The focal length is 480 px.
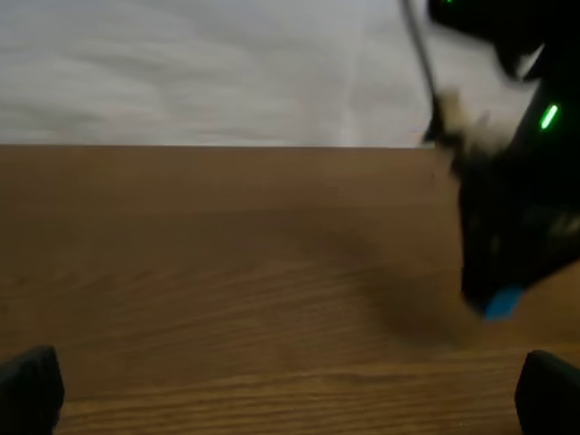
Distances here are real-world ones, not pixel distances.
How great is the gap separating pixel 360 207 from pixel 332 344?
21.8cm

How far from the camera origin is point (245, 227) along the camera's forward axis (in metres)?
0.477

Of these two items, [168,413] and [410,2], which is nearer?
[168,413]

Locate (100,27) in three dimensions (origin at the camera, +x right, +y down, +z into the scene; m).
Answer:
(-0.217, -0.219, 0.535)

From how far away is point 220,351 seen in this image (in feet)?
1.095

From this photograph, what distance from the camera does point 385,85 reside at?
0.651 metres

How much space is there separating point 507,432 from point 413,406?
0.059m

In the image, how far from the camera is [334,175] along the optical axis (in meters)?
0.604

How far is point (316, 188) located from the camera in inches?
22.27

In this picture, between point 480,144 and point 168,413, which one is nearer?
point 168,413

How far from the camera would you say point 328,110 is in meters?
0.653

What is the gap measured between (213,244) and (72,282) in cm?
12.5

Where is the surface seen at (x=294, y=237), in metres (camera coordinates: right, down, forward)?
(0.004, 0.019, 0.470)

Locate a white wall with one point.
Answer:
[119,40]

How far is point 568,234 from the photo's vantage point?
25.1cm

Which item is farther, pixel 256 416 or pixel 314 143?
pixel 314 143

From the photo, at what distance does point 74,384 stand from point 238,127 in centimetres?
41.4

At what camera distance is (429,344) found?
36.4 cm
